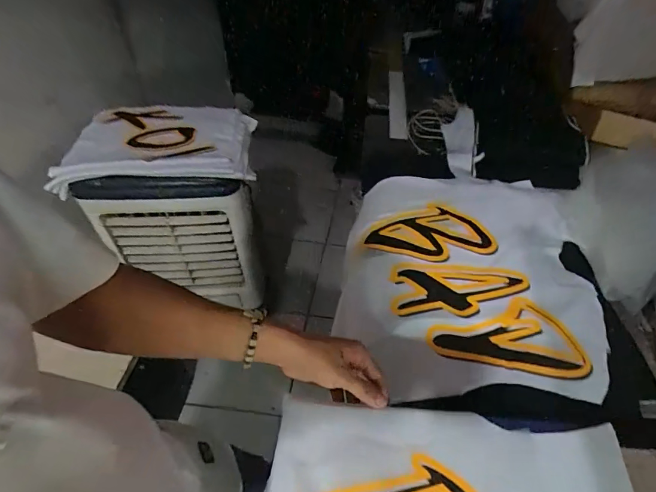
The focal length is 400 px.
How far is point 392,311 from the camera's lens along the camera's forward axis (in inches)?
24.19

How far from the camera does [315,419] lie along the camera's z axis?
465 millimetres

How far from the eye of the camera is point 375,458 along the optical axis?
1.423ft

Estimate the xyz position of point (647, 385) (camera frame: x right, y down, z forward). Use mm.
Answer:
(528, 231, 603)

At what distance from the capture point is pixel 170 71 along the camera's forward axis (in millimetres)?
1404

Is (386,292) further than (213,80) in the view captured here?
No

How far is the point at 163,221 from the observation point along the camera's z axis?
106.4 cm

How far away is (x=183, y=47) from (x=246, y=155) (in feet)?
1.730

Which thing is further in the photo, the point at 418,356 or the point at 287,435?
the point at 418,356

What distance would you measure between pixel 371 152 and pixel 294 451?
89.9 cm

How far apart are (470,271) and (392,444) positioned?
320 mm

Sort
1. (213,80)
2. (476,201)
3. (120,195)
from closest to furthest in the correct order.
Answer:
1. (476,201)
2. (120,195)
3. (213,80)

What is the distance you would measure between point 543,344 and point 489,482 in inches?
9.70

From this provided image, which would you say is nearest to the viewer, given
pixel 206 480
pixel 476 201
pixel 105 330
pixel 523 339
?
pixel 105 330

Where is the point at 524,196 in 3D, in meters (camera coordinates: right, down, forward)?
(0.396, -0.099, 0.758)

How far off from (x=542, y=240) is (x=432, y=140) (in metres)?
0.491

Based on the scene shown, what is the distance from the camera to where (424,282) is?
2.086ft

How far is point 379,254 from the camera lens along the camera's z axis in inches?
27.12

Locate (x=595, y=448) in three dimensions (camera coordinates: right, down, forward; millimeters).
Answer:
(299, 226, 413)

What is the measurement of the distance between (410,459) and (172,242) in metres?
0.882

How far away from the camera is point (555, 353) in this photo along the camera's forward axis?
0.560 m

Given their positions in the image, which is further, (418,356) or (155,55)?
(155,55)

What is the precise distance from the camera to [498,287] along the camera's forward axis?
0.627m
